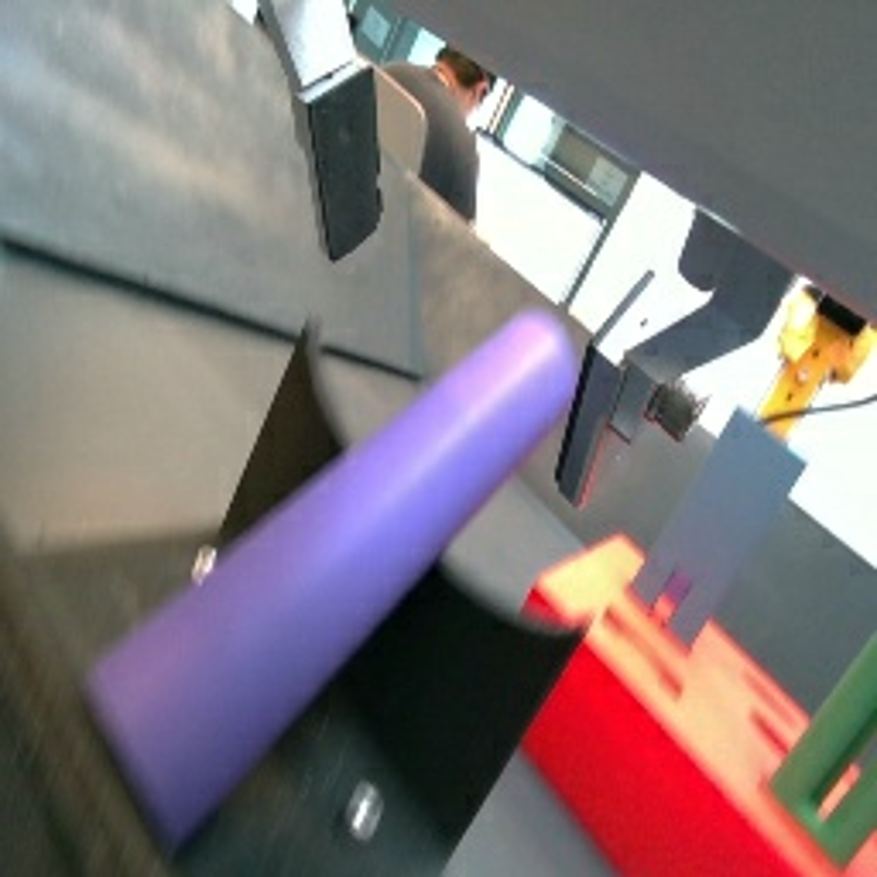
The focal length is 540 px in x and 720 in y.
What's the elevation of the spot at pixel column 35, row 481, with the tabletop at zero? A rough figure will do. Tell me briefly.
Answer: It's 0 centimetres up.
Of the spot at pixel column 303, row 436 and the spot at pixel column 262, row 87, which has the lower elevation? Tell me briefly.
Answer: It's the spot at pixel column 303, row 436.
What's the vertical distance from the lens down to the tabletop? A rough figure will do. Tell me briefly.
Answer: It's 11 centimetres up.
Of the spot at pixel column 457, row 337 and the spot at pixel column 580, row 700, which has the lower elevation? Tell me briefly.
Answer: It's the spot at pixel column 580, row 700.
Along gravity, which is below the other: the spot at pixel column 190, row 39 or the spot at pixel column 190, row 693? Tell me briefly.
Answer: It's the spot at pixel column 190, row 693.
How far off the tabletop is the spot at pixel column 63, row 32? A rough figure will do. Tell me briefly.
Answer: Its height is 8 centimetres.
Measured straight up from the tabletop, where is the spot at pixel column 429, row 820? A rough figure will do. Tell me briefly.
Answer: It's 0 centimetres up.
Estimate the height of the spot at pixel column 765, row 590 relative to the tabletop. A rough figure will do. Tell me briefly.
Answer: Its height is 7 centimetres.
